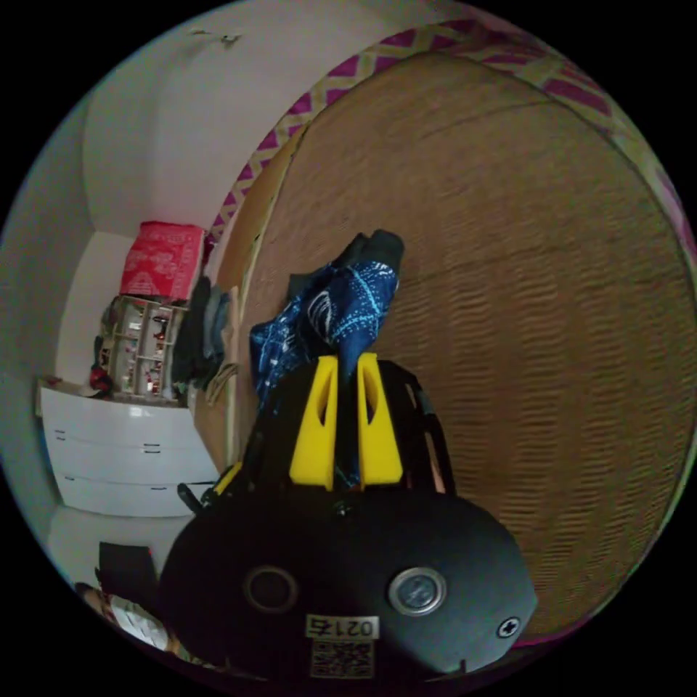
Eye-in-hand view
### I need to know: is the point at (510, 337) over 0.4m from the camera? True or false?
False.

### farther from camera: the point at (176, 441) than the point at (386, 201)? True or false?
True.

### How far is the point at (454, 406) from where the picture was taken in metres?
0.201

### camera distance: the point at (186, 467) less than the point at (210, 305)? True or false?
False.

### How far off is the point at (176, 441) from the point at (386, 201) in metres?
3.274

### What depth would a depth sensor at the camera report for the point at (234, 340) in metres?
0.682

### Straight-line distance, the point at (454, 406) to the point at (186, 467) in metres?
3.409

